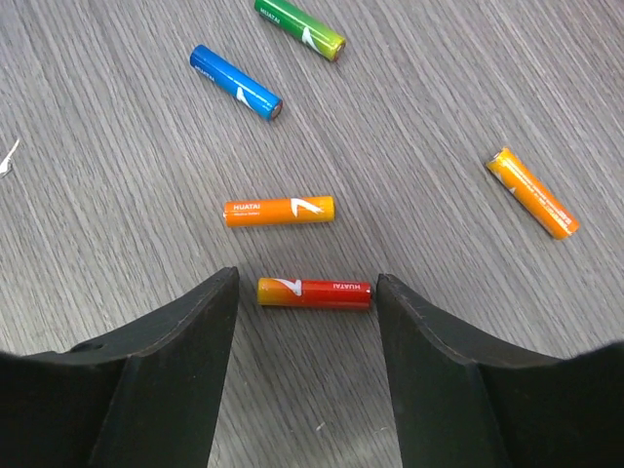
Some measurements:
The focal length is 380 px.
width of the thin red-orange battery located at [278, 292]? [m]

Looks like 0.010 m.

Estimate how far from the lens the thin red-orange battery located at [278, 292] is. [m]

It's roughly 0.145 m from the lens.

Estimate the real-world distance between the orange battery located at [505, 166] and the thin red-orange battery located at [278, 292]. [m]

Close to 0.103 m.

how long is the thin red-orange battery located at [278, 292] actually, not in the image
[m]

Somewhere around 0.043 m.

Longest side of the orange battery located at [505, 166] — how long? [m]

About 0.042 m.

